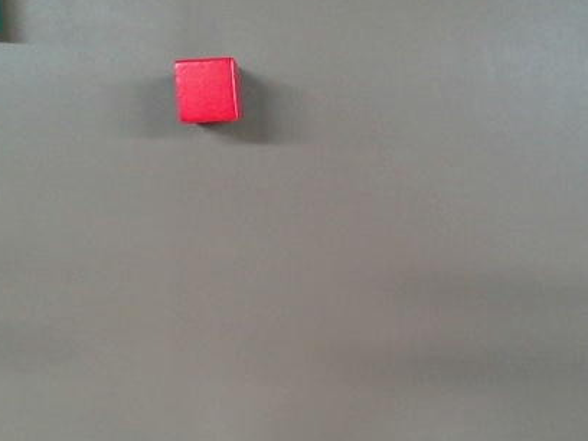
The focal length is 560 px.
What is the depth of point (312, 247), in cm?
59.9
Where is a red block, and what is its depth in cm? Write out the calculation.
Position in the image: (209, 90)
Endpoints: (205, 58), (210, 123)
Size in pixels = √((210 - 205)² + (123 - 58)²) = 65 px
Physical size ≈ 5.3 cm
Depth = focal length × physical size / size in pixels = 560 × 5.3 / 65 = 45.7 cm
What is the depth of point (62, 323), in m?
0.62
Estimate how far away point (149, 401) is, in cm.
65.1
